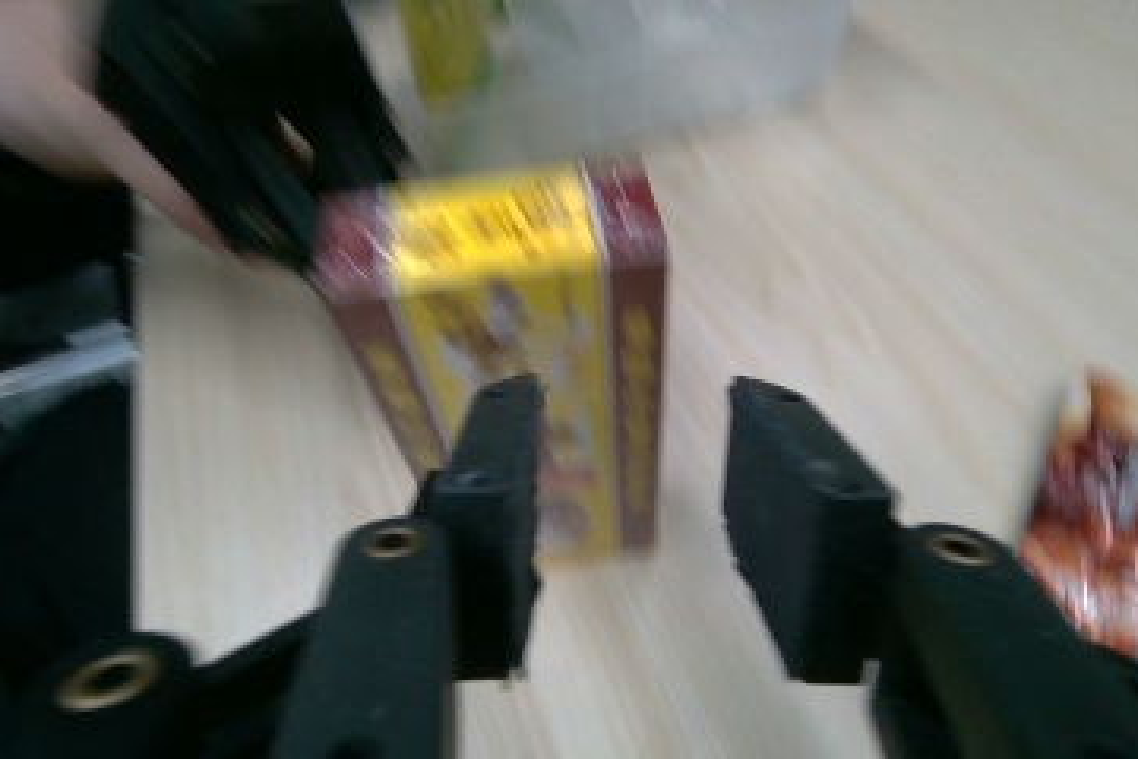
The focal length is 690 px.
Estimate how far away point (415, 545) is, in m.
0.068
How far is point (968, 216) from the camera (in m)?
0.286
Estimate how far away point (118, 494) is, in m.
0.323
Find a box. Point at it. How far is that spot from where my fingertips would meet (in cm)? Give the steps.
Where the fingertips would meet: pixel (618, 432), depth ≈ 11.2 cm
Box: pixel (520, 339), depth ≈ 13.5 cm
Ahead = object depth - fingertip depth = 13.5 - 11.2 = 2.3 cm
Right of the fingertips ≈ -1.8 cm
Down from the fingertips ≈ -1.6 cm
Straight-line distance = √(ahead² + right² + down²) = √(2.3² + (-1.8)² + (-1.6)²) = 3.3 cm
